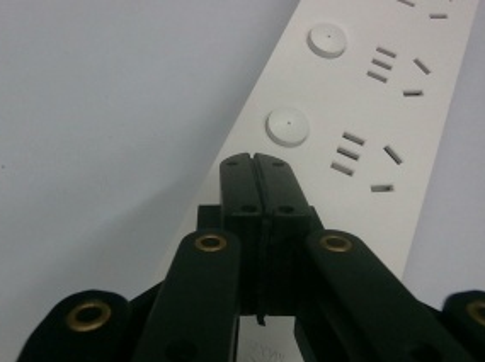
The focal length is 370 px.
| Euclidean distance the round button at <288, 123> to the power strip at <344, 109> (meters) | 0.023 |
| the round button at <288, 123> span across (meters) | 0.015 |
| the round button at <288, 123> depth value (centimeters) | 12.8 |
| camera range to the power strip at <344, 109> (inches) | 5.3 |
